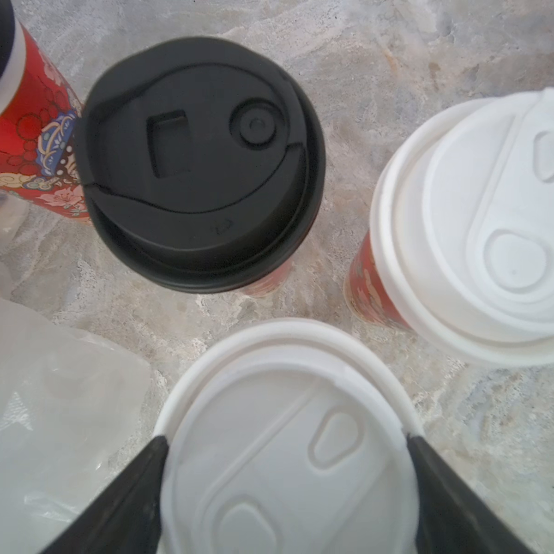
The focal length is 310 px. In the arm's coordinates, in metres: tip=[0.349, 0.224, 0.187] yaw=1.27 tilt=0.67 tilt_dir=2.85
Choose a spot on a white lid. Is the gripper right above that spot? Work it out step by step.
White lid: at (277, 423)
Spot straight below the gripper: (295, 454)
Offset right in the image ≈ -0.005 m
Offset up in the image ≈ 0.010 m
Image right, in the arm's axes = (cos(yaw), sin(yaw)) = (cos(1.27), sin(1.27)) = (0.296, 0.955)
Image up, in the arm's axes = (-sin(yaw), cos(yaw)) = (-0.955, 0.296)
Move = offset right × image right + offset up × image up = -0.005 × (0.296, 0.955) + 0.010 × (-0.955, 0.296) = (-0.011, -0.002) m
New position = tip + move = (0.349, 0.224) + (-0.011, -0.002) = (0.338, 0.222) m
Distance to move = √((-0.011)² + (-0.002)²) = 0.011 m
Lined up (within 0.02 m)? 0.011 < 0.02, so yes
